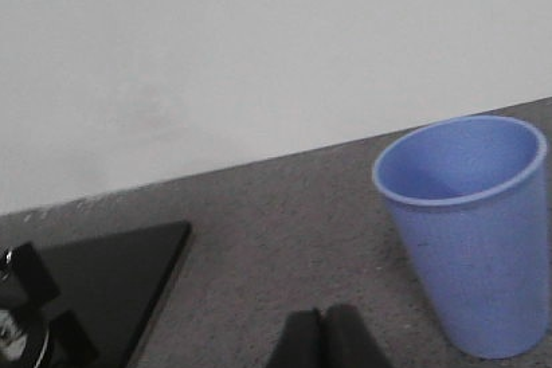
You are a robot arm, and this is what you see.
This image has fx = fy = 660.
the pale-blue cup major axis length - 5 in
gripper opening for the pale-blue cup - 3 in
